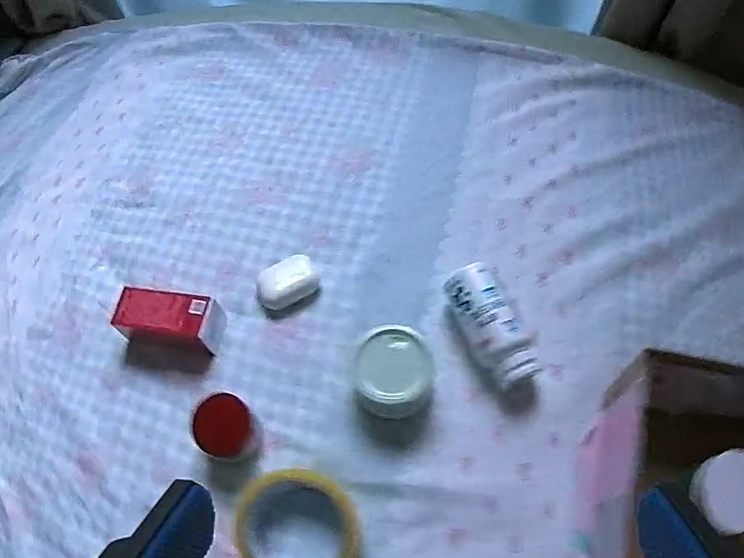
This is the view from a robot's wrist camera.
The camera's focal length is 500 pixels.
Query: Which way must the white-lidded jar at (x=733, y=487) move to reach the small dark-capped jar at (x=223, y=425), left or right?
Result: Left
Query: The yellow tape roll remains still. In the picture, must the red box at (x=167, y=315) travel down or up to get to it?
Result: Down
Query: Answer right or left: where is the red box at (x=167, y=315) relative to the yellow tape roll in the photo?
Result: Left
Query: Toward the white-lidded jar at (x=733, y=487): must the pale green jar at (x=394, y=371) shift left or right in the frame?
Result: Right
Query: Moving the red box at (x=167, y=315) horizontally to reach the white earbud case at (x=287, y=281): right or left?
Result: Right
